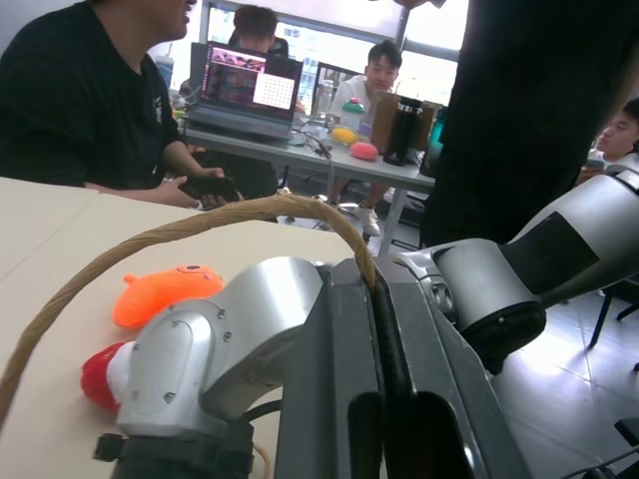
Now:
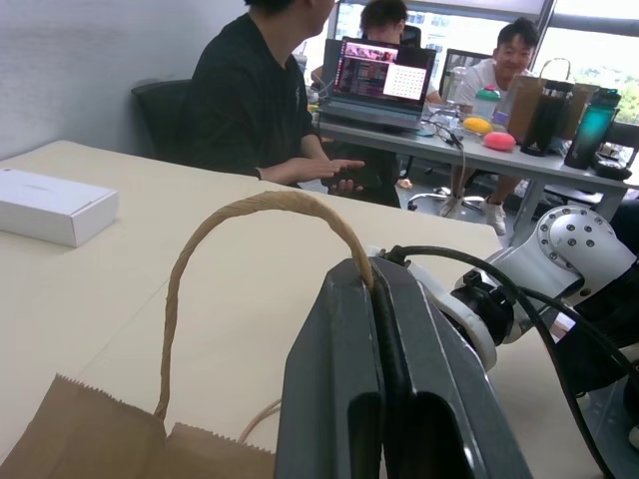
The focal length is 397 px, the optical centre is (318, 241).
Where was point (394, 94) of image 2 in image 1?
[264, 103]
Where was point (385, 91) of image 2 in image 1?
[255, 99]
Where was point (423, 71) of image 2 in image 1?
[292, 81]
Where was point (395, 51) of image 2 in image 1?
[263, 60]
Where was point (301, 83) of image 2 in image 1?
[161, 87]
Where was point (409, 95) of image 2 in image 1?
[279, 104]
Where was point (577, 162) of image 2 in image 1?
[429, 171]
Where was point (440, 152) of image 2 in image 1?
[310, 161]
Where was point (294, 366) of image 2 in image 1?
on the gripper
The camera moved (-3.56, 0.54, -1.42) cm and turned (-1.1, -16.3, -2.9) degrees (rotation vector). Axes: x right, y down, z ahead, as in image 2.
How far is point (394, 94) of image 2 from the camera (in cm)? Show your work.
Same point in image 1: (264, 103)
Lens distortion: small
Without the rotation = (264, 103) rotated by (1.1, 16.3, 2.9) degrees = (385, 94)
Disparity in x = 385 - 394 = -9 px, too small to triangulate
Depth by eye: about 133.4 cm
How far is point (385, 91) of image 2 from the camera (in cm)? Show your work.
Same point in image 1: (255, 99)
Lens distortion: small
Without the rotation = (255, 99) rotated by (1.1, 16.3, 2.9) degrees = (376, 90)
Disparity in x = 376 - 385 = -9 px, too small to triangulate
Depth by eye: about 134.1 cm
